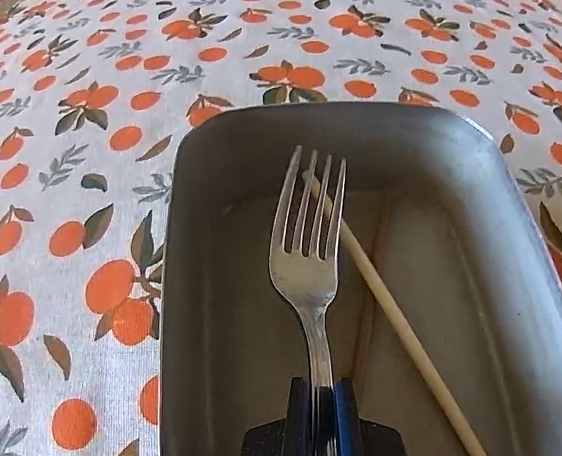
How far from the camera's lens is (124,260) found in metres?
0.187

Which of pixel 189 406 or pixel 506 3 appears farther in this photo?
pixel 506 3

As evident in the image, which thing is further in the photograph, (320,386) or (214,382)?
(214,382)

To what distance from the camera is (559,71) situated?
0.984 feet

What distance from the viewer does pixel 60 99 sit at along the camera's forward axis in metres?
0.276

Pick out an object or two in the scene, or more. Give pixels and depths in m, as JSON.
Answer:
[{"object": "metal fork", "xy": [313, 244], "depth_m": 0.158}, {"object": "grey metal box", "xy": [545, 257], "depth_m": 0.120}, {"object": "pale chopstick", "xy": [413, 347], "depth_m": 0.153}]

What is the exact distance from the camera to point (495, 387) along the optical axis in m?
0.144

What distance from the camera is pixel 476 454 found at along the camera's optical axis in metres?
0.126

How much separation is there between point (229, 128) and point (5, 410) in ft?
0.498

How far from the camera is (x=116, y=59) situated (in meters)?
0.302

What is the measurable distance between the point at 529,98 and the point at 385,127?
0.177 metres

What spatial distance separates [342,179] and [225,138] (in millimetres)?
51

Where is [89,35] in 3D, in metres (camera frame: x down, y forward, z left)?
(-0.182, 0.339, 0.179)

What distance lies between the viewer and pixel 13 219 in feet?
0.682

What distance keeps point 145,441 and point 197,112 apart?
7.32 inches

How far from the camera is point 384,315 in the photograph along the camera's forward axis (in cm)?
16.6

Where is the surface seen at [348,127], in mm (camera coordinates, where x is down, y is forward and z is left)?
(-42, 172, -27)

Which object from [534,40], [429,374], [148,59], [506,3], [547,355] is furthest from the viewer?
[506,3]
